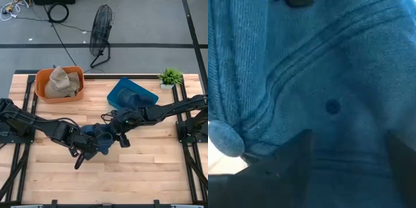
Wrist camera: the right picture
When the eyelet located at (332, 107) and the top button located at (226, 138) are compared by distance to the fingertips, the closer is the eyelet.
